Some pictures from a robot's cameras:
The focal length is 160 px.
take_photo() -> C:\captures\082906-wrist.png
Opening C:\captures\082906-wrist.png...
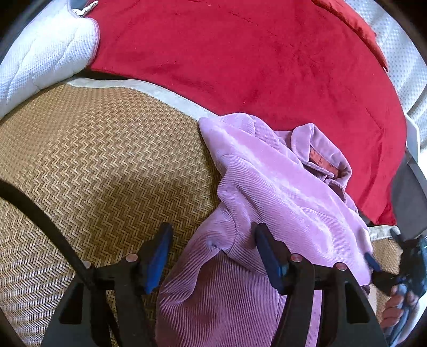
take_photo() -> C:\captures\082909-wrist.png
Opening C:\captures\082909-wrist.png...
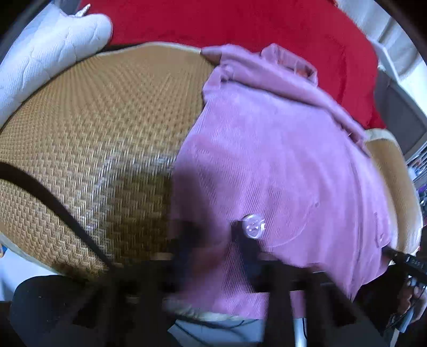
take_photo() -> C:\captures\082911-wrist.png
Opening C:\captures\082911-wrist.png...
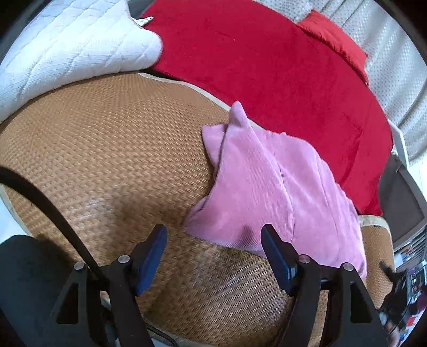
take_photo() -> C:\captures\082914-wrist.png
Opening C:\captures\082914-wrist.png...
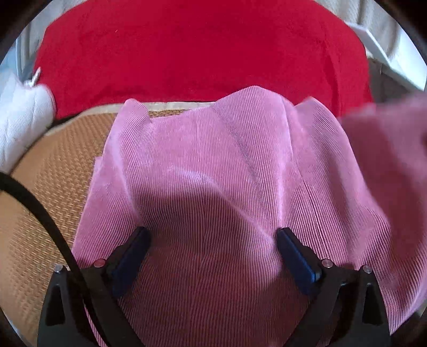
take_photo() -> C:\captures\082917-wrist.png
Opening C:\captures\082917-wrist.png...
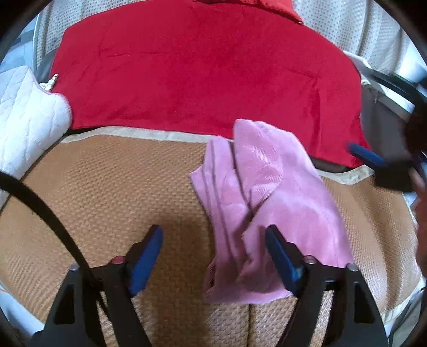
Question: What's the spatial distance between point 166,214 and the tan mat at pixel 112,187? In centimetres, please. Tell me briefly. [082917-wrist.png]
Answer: About 11.8 centimetres apart.

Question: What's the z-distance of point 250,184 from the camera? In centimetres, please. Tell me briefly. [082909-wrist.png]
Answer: Somewhere near 13.5 centimetres.

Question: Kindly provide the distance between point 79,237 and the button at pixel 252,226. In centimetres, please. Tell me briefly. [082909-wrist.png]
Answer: ~13.6 centimetres

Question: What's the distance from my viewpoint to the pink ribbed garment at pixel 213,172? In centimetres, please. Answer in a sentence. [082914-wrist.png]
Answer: The depth is 13.3 centimetres.

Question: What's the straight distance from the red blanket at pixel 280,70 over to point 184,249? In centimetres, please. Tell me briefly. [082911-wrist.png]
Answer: approx 60.5 centimetres

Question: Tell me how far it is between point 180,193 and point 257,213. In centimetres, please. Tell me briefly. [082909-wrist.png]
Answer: About 6.4 centimetres, straight-line.

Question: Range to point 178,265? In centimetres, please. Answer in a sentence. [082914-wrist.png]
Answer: The depth is 10.1 centimetres.

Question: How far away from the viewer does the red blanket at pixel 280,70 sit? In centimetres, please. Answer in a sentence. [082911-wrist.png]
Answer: The depth is 44.5 centimetres.

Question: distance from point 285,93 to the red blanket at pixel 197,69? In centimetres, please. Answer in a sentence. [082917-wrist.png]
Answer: My estimate is 23.3 centimetres.

